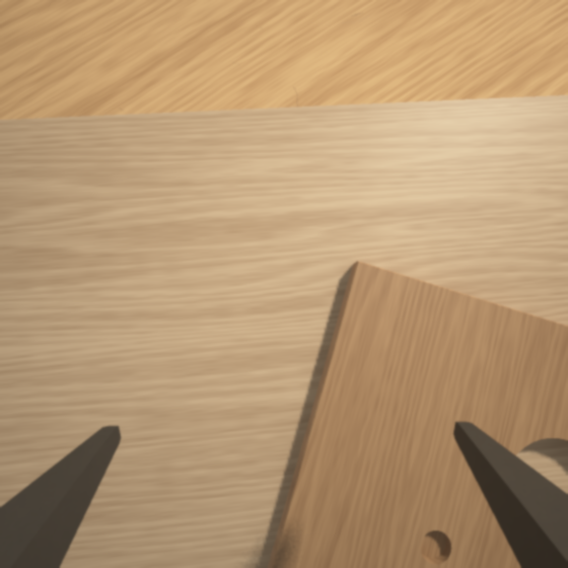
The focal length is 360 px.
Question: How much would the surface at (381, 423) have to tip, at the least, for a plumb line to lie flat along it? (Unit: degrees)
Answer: 90 degrees

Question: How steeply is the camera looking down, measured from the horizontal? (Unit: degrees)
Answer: 83 degrees

